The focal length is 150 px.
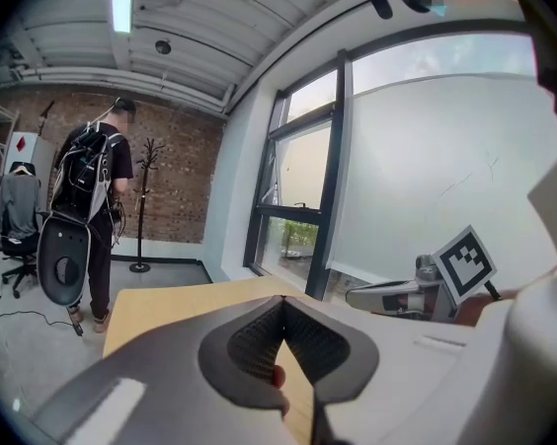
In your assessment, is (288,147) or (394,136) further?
(288,147)

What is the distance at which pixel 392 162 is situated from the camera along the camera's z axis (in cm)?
68.7

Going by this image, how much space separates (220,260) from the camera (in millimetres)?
1511

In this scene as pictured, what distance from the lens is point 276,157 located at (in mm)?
1600

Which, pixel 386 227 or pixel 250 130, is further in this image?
pixel 250 130

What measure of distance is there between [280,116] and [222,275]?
1.95 m

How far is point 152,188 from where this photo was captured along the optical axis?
1813 mm

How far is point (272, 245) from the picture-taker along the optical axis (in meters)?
1.63

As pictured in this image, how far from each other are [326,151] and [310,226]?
0.62 m

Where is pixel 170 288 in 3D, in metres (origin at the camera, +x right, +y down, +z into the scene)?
(-0.358, 0.219, 0.409)

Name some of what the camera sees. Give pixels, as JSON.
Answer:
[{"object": "backpack", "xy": [92, 183]}]

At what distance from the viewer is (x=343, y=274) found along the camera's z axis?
89.7 centimetres

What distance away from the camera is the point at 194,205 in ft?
7.36

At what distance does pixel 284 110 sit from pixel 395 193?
1667 mm

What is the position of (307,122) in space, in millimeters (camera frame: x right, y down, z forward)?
(251, -870, 1147)

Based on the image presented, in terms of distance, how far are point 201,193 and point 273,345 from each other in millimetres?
2600

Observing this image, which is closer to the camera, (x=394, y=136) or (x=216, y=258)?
(x=394, y=136)

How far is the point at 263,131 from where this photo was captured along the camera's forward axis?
155.0 centimetres
